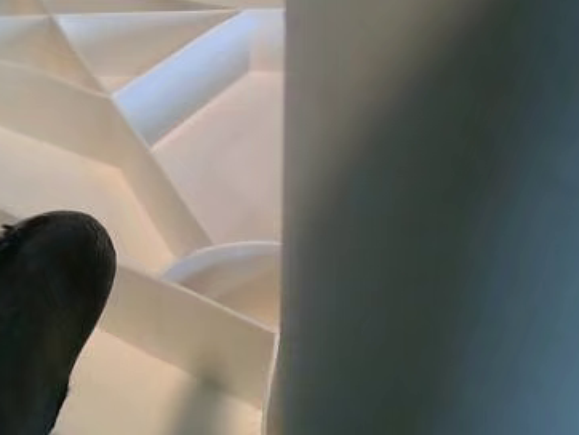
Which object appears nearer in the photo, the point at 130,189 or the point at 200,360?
the point at 200,360

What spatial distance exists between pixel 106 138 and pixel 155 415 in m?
0.11

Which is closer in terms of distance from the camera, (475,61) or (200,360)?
(475,61)

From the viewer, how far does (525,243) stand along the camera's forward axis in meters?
0.06

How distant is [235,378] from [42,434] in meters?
0.07

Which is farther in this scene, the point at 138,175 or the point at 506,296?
the point at 138,175

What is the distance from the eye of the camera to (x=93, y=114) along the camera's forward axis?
209mm

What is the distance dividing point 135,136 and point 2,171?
45 mm

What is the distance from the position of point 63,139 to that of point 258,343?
115 mm

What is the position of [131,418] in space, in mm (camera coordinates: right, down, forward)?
(-33, 42, 134)

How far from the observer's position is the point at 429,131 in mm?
52

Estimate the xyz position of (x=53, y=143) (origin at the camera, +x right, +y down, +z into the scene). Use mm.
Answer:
(-81, -25, 215)

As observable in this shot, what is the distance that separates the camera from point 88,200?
0.19m

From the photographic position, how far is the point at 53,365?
73 mm

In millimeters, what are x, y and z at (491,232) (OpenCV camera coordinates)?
(17, 1, 55)

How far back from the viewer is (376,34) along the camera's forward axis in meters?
0.05

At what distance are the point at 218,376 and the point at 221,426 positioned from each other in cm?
1.2

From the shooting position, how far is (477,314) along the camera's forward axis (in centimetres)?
5.9

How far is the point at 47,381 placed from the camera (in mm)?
71

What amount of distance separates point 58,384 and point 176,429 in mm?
63

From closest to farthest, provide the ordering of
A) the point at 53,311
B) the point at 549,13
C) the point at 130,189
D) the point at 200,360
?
the point at 549,13 < the point at 53,311 < the point at 200,360 < the point at 130,189

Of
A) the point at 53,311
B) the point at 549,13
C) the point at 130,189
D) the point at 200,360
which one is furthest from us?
the point at 130,189

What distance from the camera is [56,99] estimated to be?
214 millimetres
